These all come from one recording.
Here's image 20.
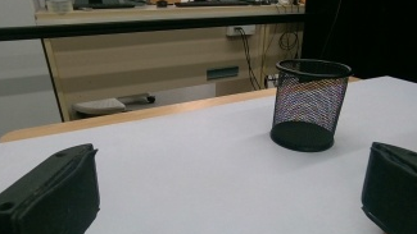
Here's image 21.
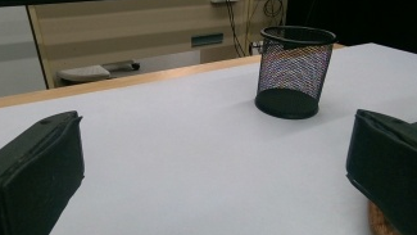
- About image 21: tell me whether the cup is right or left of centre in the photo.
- right
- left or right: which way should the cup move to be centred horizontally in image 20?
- left
